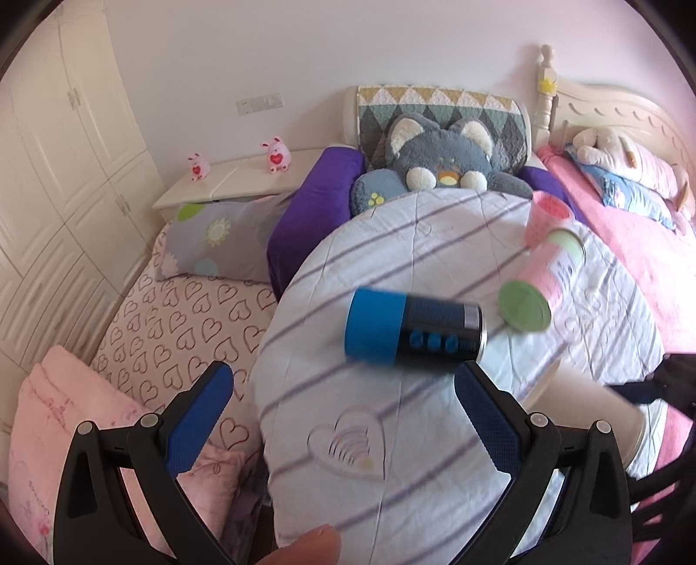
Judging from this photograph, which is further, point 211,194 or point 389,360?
point 211,194

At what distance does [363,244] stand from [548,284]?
22.5 centimetres

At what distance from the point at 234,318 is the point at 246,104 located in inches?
40.71

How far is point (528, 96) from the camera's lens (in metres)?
0.708

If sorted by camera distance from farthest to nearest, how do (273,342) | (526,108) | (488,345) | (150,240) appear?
(150,240)
(526,108)
(273,342)
(488,345)

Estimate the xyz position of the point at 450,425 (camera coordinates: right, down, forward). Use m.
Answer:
(0.090, 0.116, 0.187)

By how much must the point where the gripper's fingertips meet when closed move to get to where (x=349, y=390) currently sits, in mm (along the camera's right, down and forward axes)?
(7, 56, 90)

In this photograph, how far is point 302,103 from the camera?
1.015m

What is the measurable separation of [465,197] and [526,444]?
40.9cm

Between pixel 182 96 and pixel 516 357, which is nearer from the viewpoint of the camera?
pixel 516 357

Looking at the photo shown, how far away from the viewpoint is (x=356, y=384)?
0.734 feet

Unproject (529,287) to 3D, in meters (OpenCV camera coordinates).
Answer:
(0.168, 0.002, 0.197)

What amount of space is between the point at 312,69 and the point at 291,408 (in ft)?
4.069

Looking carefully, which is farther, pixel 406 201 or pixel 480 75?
pixel 480 75

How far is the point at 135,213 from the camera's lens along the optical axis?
1.305 m

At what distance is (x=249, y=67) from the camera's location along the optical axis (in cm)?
88.4

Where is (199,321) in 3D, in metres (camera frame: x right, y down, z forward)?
(-0.494, 0.125, 0.832)

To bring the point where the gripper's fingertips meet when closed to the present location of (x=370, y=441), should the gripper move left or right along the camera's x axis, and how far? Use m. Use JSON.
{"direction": "right", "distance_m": 0.023}

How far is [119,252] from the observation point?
1223 mm

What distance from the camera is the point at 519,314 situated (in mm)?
221

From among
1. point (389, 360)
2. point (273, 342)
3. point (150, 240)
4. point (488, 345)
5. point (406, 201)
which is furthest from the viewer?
point (150, 240)

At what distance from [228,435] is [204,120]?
1.482 m

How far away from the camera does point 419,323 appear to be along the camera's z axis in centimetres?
19.1

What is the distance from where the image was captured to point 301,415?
0.686ft

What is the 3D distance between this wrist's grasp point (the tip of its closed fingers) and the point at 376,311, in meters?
0.077

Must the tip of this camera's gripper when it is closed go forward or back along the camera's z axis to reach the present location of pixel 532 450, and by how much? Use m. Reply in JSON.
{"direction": "back", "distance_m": 0.082}

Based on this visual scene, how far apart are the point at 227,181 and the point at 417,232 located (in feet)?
3.651
